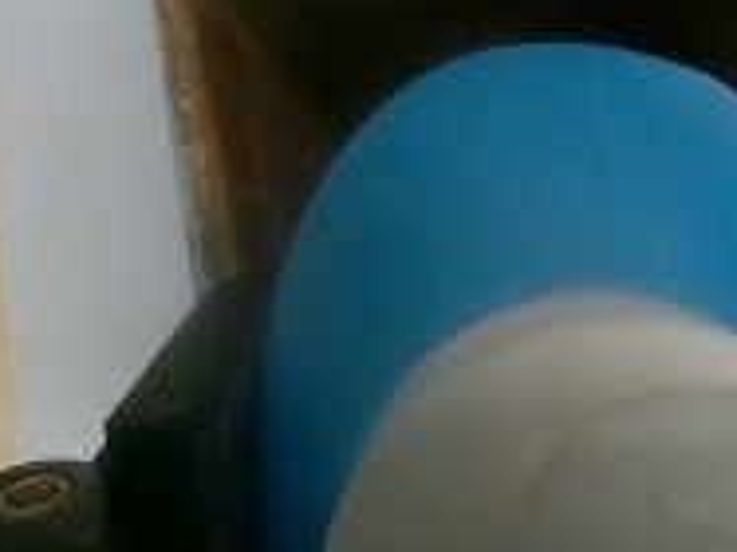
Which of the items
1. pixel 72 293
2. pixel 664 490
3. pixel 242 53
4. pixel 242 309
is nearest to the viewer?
pixel 664 490

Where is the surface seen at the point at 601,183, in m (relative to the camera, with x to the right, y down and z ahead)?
(0.020, -0.008, 0.073)

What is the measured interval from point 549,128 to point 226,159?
66 mm

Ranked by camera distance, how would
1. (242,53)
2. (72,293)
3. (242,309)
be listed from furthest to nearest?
(72,293), (242,53), (242,309)

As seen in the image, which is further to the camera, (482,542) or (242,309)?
(242,309)

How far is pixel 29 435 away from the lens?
0.308m

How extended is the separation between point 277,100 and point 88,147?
0.136 m

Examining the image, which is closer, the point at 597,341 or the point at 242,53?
the point at 597,341

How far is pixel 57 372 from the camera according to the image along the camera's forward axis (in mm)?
300

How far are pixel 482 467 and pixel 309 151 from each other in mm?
154

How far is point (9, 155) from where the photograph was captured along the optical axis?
0.958 feet

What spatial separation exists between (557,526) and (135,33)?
0.859 feet

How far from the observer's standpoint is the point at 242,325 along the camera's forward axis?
9.2cm

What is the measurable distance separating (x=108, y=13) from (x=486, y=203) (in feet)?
0.790

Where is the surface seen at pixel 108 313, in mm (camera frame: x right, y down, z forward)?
(-86, 13, 294)

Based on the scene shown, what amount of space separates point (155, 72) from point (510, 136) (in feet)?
0.743

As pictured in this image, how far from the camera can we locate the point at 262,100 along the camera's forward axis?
0.526 ft

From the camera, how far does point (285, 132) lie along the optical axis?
17.9 centimetres

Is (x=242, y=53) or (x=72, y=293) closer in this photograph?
(x=242, y=53)

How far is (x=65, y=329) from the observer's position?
0.297 metres

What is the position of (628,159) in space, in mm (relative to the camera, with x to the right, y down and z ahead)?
(23, -10, 75)

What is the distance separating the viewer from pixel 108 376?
0.976 ft

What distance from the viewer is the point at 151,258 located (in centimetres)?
29.0
